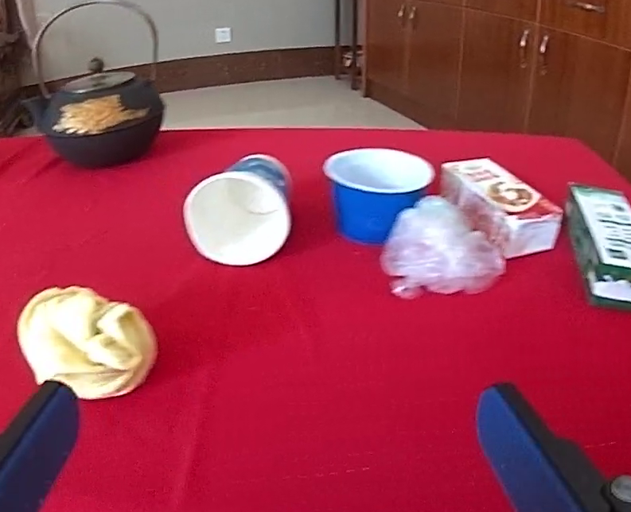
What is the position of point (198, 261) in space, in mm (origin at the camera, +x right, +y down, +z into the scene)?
(-88, 5, 358)

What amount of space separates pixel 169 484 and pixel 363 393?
111 mm

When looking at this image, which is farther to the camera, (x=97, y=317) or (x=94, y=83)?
(x=94, y=83)

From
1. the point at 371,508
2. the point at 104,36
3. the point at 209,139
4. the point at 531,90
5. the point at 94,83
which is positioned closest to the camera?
the point at 371,508

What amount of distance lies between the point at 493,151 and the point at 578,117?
3.071 ft

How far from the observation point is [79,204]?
44.0 cm

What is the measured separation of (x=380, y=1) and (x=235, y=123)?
0.911 m

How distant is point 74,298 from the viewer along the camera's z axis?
0.745 ft

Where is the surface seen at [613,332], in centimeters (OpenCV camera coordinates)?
(20.3, 5.2, 28.3)

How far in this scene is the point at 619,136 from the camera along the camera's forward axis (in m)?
1.128

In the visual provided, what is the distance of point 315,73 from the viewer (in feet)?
9.261

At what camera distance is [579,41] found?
1.156 metres

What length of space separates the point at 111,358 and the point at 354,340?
0.141 metres

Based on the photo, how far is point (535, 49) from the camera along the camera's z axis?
4.353 ft

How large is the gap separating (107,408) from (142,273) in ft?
0.425

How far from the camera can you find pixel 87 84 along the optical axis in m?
0.482

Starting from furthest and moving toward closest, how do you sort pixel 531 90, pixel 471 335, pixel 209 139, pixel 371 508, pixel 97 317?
pixel 531 90 → pixel 209 139 → pixel 471 335 → pixel 97 317 → pixel 371 508

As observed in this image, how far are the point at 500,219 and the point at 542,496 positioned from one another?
30.9 centimetres

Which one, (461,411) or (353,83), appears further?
(353,83)

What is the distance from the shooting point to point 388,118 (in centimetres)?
215.3

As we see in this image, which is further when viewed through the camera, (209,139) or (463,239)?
(209,139)

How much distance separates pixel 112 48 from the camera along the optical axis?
2.317m

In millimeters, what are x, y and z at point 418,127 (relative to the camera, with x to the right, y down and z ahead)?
(454, -557, 2045)
